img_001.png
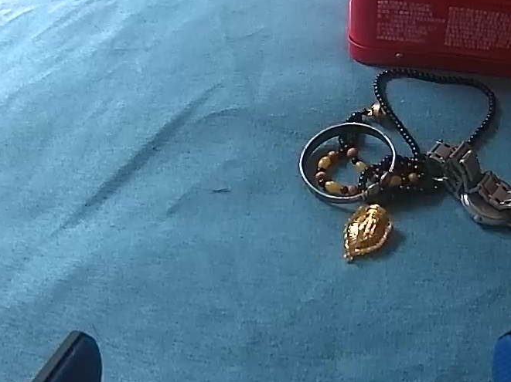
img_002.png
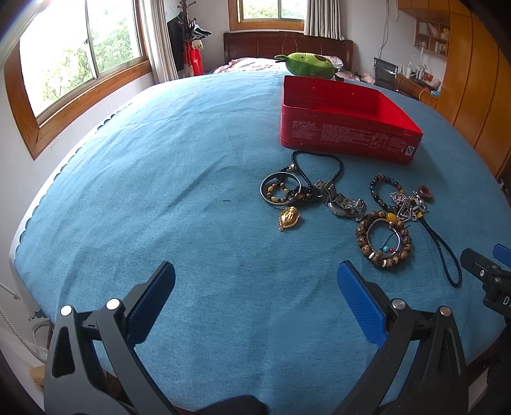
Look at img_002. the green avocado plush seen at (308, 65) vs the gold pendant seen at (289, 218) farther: the green avocado plush
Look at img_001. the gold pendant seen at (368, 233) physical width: 24 millimetres
